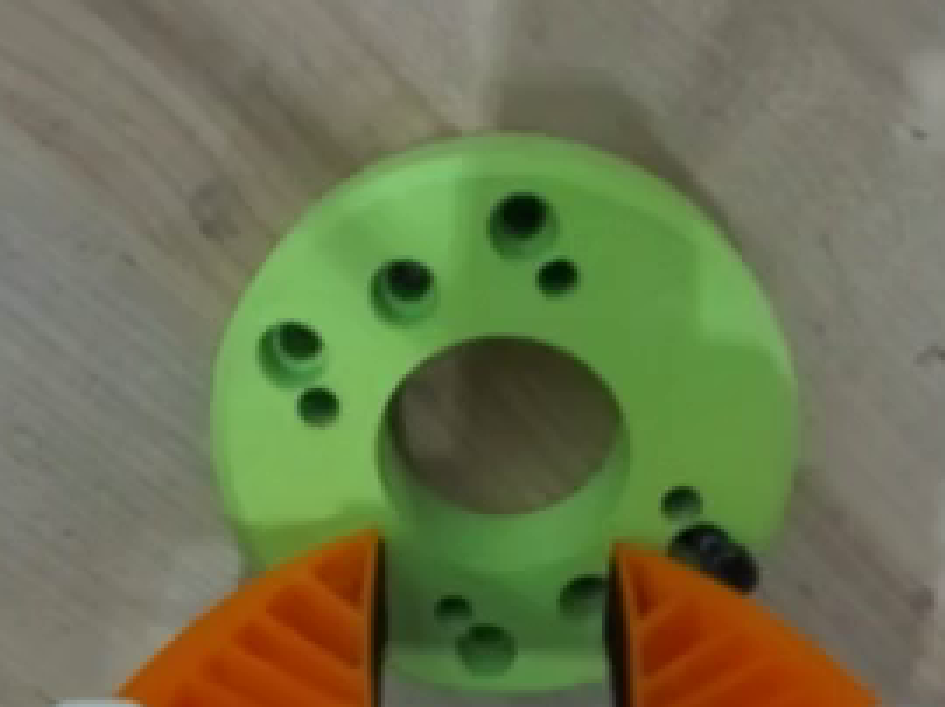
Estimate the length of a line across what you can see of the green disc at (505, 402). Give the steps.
True size ~ 7.3 cm
Endpoints: (342, 533), (716, 233)
Size in pixels = sqrt((716 - 342)**2 + (533 - 233)**2) = 479 px
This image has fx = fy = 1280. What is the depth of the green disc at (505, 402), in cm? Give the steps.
Distance = focal length * true size / size in pixels = 1280 * 7.3 / 479 = 19.5 cm
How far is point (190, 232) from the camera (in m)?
0.197
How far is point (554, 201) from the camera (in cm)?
18.8
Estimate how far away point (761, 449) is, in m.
0.191
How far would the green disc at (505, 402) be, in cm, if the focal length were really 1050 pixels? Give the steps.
Distance = focal length * true size / size in pixels = 1050 * 7.3 / 479 = 16.0 cm
